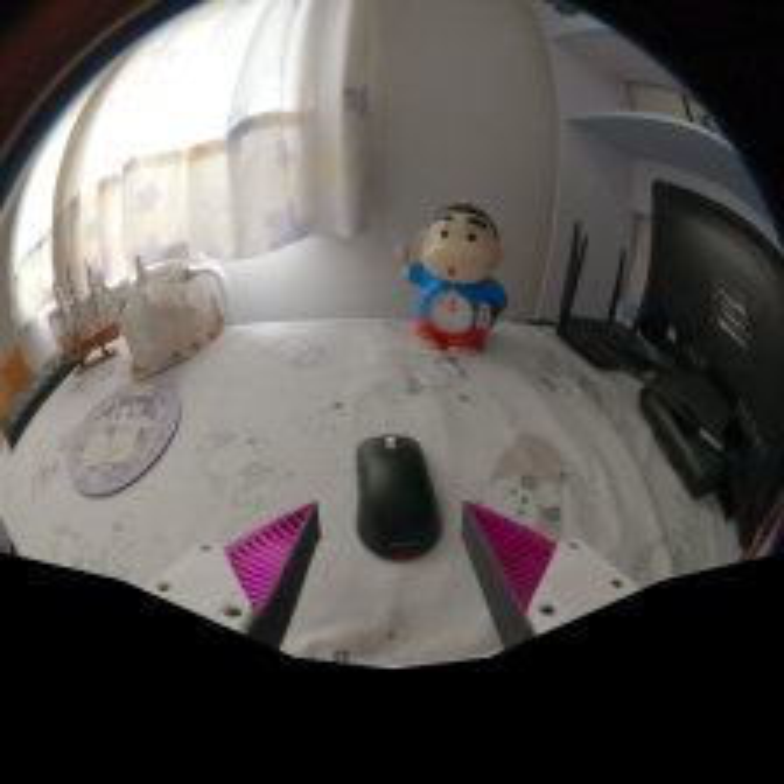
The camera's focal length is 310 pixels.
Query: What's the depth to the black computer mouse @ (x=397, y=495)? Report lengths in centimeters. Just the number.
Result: 23.4
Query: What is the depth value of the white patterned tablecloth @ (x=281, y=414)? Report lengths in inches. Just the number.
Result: 13.3
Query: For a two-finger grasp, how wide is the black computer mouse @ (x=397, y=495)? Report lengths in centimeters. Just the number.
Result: 6.3
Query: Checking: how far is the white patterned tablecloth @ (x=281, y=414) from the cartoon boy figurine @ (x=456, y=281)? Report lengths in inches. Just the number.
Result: 11.1
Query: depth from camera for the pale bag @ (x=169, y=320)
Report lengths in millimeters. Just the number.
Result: 379
